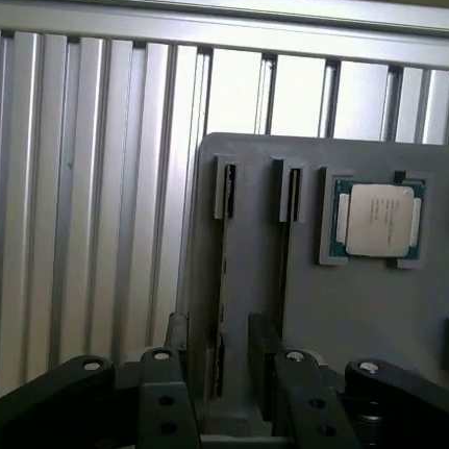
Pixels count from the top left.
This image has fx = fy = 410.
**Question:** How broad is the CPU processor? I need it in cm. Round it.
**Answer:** 5 cm

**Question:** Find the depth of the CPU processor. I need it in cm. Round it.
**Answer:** 24 cm

